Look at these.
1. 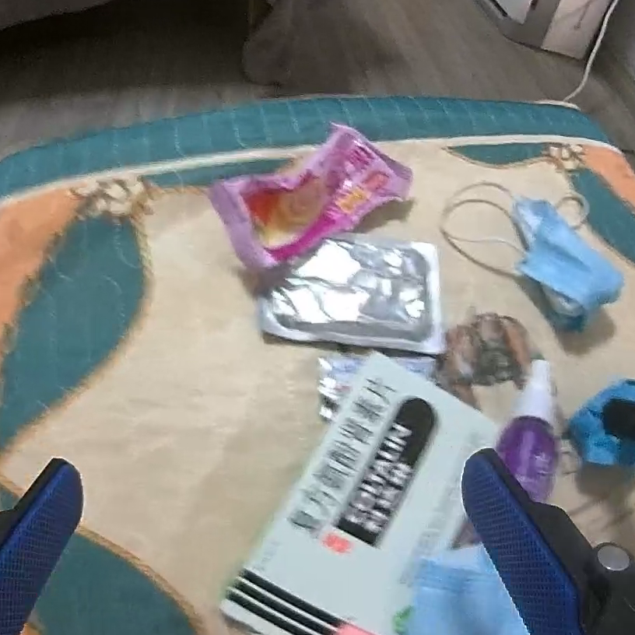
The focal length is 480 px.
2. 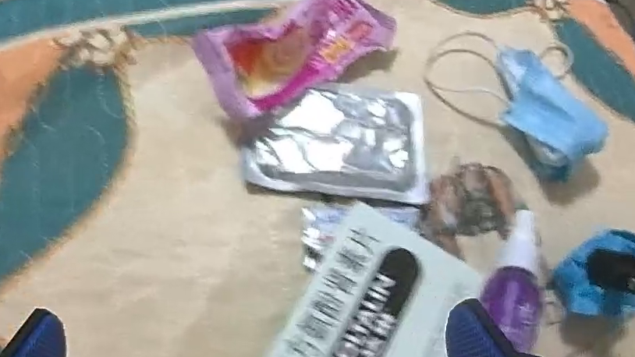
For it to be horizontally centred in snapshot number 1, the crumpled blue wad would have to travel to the left.
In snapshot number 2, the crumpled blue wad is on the right.
